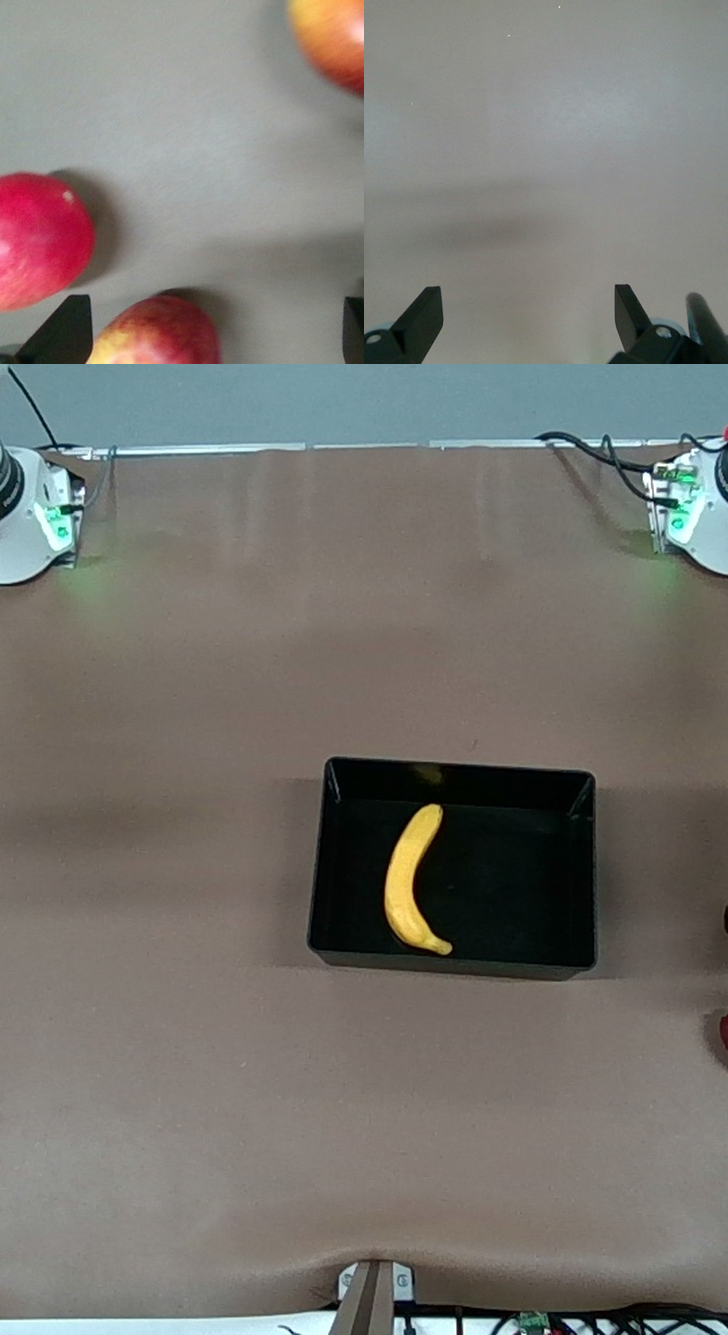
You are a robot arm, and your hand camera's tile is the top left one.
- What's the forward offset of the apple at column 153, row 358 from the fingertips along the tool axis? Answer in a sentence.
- The axial distance from the jaws to the apple at column 153, row 358 is 3.6 centimeters.
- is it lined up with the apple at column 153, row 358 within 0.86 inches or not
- No.
